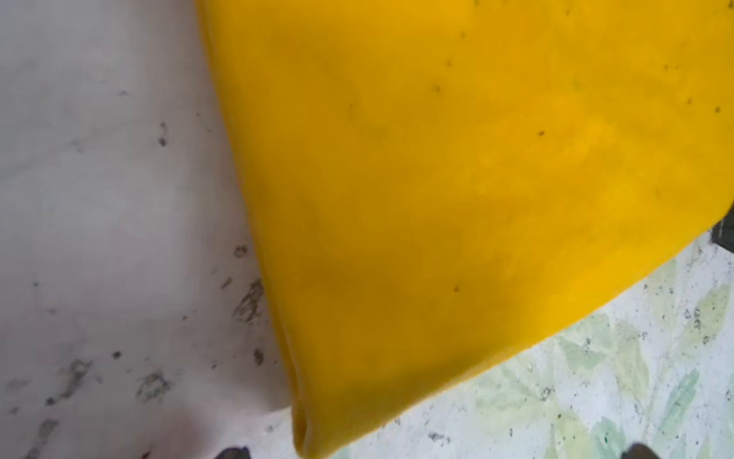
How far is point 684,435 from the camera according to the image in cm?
22.3

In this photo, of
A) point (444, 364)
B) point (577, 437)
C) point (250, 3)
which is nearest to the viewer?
point (250, 3)

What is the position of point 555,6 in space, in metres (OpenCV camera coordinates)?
(0.051, -0.056, 0.116)

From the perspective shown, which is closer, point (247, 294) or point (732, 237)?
point (247, 294)

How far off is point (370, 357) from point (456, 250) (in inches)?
1.19

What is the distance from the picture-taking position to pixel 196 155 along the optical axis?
10.4cm

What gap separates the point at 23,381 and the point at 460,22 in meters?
0.109

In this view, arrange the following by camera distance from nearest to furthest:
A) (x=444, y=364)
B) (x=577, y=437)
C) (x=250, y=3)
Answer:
(x=250, y=3), (x=444, y=364), (x=577, y=437)

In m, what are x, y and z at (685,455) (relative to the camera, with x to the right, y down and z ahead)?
(0.170, 0.112, 0.226)

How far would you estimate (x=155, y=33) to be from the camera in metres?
0.098

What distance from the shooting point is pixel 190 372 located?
0.109 m

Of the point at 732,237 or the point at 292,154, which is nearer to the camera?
the point at 292,154

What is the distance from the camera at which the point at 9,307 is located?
94mm

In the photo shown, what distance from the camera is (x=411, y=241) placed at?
0.105m

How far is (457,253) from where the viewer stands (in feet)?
0.358

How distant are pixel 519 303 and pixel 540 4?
7.4 cm

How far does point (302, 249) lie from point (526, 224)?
5.7 cm

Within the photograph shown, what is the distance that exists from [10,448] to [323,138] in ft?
0.255

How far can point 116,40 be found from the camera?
9.5 centimetres

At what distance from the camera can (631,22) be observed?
0.428 ft

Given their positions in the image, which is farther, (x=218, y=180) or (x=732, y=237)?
(x=732, y=237)

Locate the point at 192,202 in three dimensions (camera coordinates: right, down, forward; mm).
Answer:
(-36, -6, 105)

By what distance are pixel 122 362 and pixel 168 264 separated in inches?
0.79
